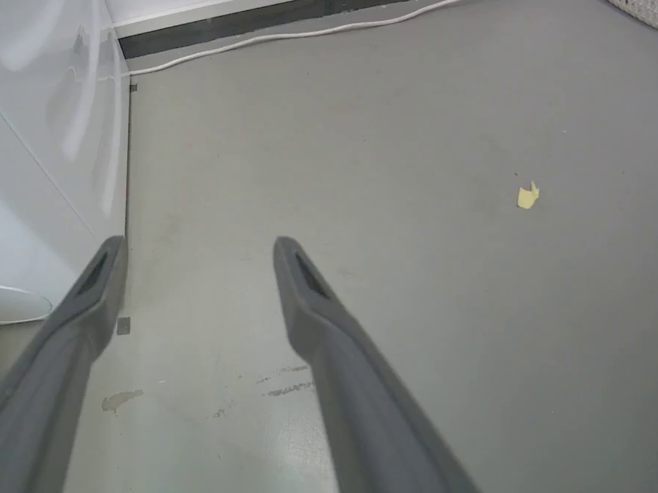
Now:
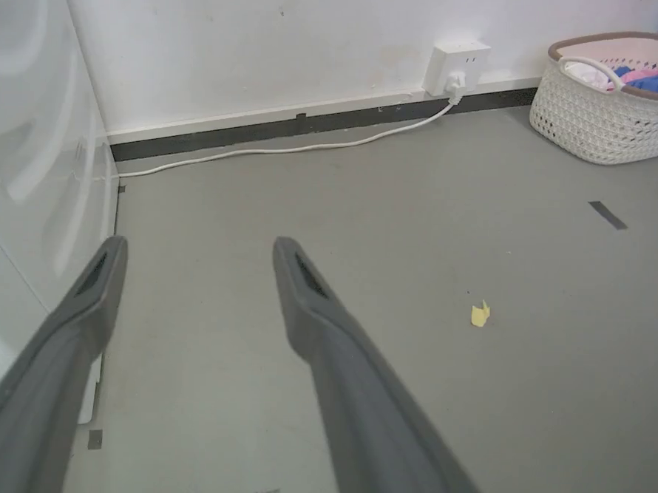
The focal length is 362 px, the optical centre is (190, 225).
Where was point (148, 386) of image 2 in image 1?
[172, 279]
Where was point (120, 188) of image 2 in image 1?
[132, 87]
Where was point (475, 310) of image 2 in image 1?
[523, 191]
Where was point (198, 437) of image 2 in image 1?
[225, 324]
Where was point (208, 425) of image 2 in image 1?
[234, 312]
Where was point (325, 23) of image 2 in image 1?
out of view
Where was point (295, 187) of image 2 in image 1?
[325, 73]
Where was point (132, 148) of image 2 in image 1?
[142, 41]
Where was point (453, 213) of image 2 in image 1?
[505, 93]
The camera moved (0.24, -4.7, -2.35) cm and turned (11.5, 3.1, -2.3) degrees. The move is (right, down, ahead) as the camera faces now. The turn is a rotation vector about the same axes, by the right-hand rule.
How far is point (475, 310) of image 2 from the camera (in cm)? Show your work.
Same point in image 1: (523, 191)
Lens distortion: too large to triangulate
Estimated depth: about 46.9 cm
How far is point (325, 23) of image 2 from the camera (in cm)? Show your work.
Same point in image 1: out of view, so can't triangulate
Estimated depth: about 62.0 cm
